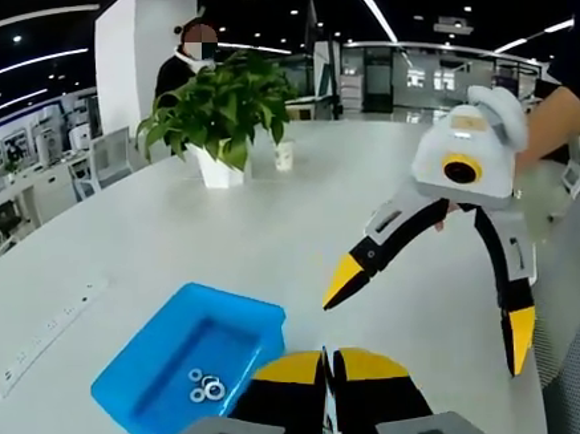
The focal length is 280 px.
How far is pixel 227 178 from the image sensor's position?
69.6 cm

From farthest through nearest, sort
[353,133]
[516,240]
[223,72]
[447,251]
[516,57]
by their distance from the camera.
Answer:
[516,57]
[353,133]
[223,72]
[447,251]
[516,240]

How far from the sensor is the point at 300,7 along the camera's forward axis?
3.831 metres

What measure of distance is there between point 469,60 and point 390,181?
566.9 cm

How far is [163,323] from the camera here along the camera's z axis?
0.248 m

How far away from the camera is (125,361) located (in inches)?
7.82

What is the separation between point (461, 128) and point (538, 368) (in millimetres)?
257

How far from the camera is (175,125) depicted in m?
0.570

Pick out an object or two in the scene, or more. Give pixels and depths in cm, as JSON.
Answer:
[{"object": "potted plant", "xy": [219, 116], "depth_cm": 56.2}, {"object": "container", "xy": [190, 359], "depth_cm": 25.0}]

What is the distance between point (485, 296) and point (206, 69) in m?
0.743

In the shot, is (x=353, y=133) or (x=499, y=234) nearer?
(x=499, y=234)

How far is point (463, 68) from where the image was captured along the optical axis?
4.248m

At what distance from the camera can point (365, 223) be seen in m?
0.470

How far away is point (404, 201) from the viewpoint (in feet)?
0.723

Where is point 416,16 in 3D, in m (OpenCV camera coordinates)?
(2.283, -3.970, 4.028)

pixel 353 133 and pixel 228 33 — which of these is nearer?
pixel 353 133

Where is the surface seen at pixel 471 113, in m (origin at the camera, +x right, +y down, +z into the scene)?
(0.120, -0.072, 0.150)

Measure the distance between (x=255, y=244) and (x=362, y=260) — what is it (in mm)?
256
